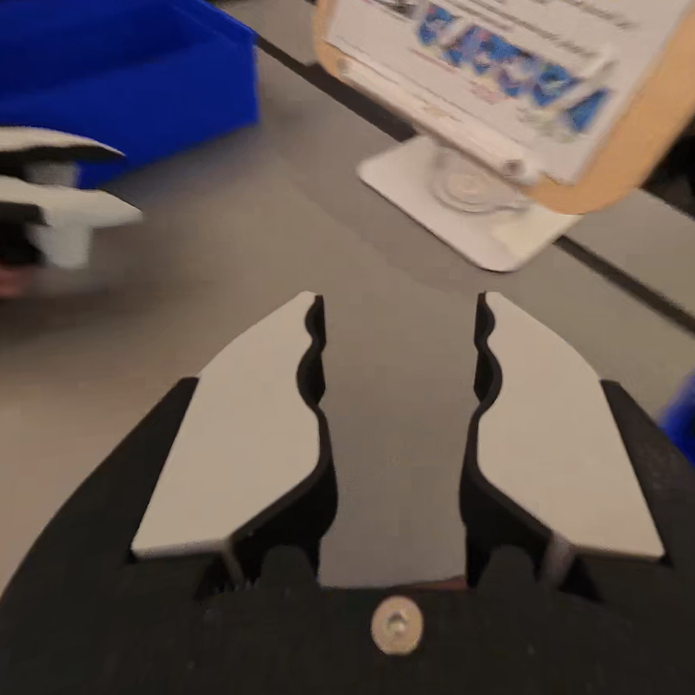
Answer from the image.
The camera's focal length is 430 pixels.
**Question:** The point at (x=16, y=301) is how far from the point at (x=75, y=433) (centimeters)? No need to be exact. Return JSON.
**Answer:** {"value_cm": 15}

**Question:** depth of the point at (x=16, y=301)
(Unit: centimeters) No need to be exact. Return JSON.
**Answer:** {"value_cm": 41}

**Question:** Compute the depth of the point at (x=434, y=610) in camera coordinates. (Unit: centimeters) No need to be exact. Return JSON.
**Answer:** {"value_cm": 5}

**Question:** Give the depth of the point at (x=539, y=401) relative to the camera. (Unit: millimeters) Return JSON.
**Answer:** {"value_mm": 82}

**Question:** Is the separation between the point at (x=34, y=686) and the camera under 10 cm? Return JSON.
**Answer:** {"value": true}

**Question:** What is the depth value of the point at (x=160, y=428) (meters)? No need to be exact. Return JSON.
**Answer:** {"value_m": 0.09}

